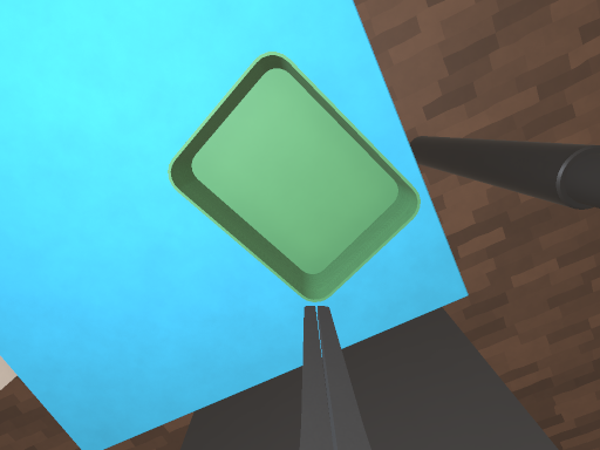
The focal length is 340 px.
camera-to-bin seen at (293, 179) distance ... 48.2cm
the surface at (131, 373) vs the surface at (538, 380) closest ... the surface at (131, 373)
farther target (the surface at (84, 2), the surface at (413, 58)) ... the surface at (413, 58)
